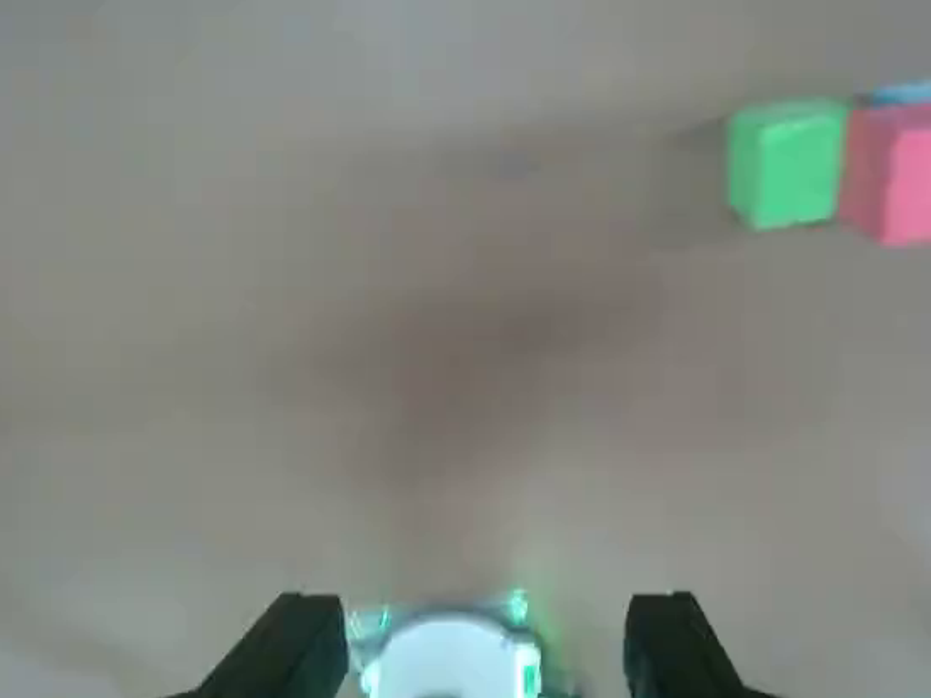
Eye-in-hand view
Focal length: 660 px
Before I do anything, I need to know how wide the green cube is. Answer: Roughly 7.2cm
